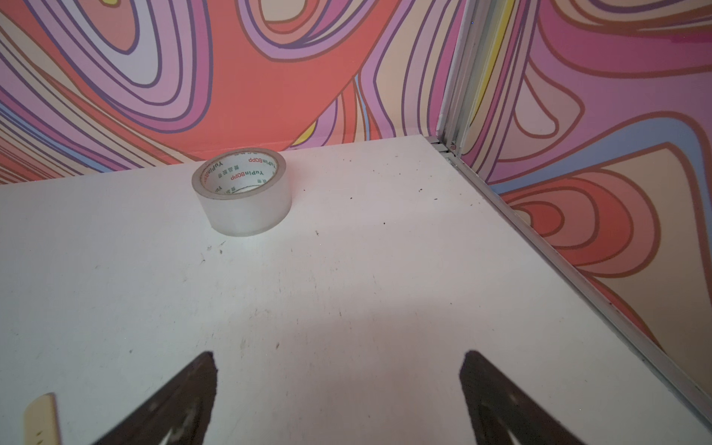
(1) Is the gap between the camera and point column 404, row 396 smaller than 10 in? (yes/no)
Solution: yes
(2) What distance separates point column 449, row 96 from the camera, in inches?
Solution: 16.8 in
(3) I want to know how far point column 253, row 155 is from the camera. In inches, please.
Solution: 11.9 in
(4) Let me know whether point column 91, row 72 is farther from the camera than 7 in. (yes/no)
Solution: yes
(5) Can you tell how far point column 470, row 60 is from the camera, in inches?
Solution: 15.1 in
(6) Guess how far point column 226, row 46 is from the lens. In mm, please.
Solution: 324 mm
